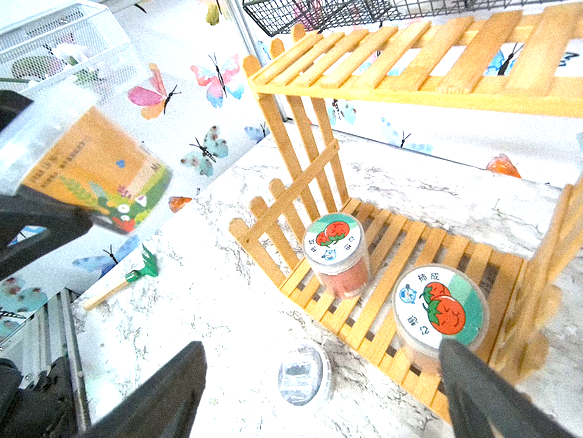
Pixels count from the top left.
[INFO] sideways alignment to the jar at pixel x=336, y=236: 23 millimeters to the right
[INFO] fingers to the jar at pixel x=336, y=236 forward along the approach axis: 213 millimeters
